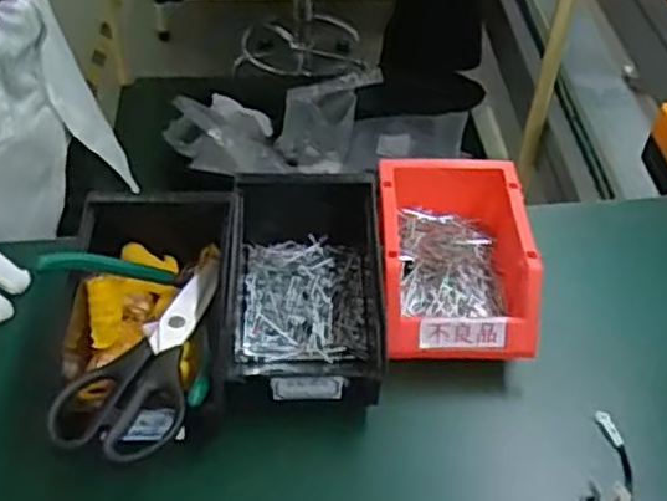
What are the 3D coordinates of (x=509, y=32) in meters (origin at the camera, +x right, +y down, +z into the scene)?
(0.402, -0.495, 1.839)

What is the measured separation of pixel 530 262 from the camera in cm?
56.2

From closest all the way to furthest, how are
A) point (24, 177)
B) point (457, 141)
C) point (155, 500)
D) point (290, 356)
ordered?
point (155, 500), point (290, 356), point (24, 177), point (457, 141)

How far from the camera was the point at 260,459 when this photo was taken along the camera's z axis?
528mm

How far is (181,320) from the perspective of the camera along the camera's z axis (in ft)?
1.815

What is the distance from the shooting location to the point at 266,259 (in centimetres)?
64.2

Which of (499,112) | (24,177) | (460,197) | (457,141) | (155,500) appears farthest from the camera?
(499,112)

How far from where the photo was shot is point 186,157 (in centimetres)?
162.7

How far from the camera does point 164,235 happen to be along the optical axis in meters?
0.641

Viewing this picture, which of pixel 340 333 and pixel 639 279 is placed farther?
pixel 639 279

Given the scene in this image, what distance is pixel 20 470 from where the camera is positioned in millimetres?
492

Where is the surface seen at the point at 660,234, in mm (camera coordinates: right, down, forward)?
(283, -14, 697)

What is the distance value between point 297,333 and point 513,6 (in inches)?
55.00

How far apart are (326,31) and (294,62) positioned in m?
0.149

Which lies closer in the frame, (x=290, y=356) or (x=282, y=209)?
(x=290, y=356)

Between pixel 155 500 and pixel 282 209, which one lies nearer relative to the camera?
pixel 155 500

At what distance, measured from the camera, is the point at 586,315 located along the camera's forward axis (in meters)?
0.671

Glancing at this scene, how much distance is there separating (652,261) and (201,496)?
0.420 metres

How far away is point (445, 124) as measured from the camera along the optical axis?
5.601 feet

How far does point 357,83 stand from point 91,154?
0.796m

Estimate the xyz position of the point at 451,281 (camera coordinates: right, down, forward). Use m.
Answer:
(0.088, 0.023, 0.605)

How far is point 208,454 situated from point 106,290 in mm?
133

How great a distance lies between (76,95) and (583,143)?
892mm
